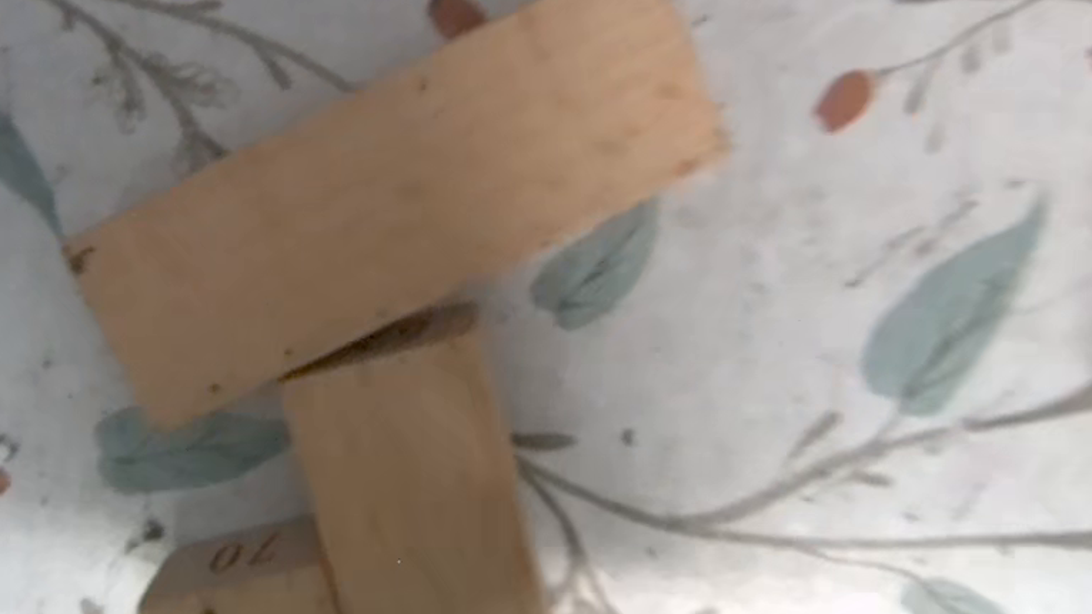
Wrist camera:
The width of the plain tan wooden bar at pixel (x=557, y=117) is 2.4 centimeters.
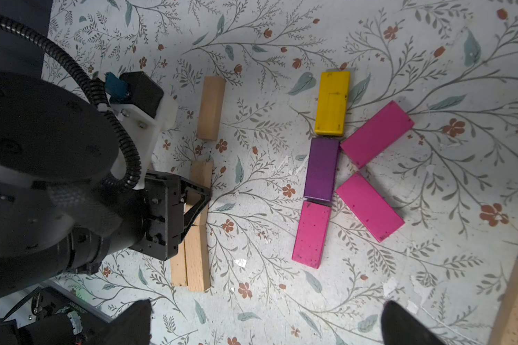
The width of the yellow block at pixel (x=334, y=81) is 2.9 centimeters.
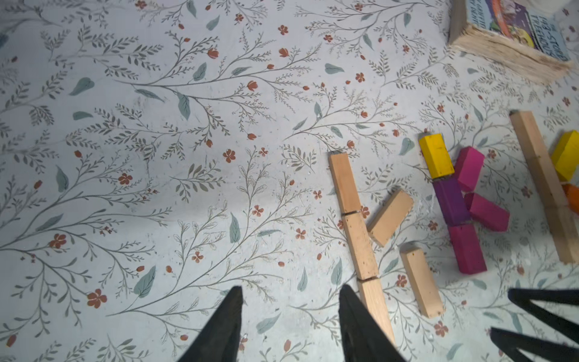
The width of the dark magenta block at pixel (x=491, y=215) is 3.3 centimeters.
